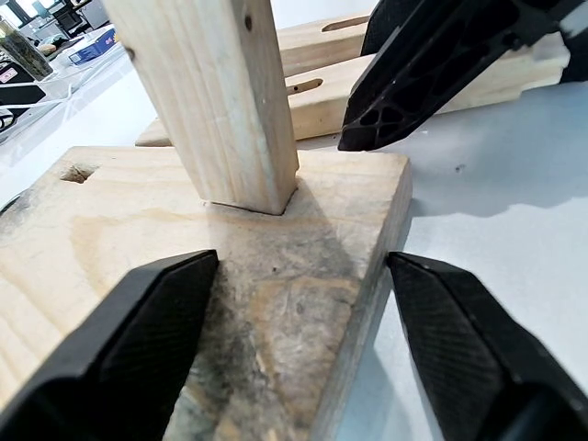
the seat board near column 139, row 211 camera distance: 13 cm
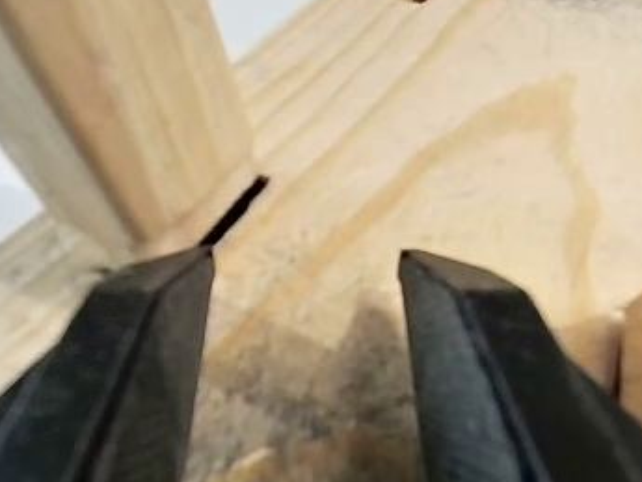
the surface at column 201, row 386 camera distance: 10 cm
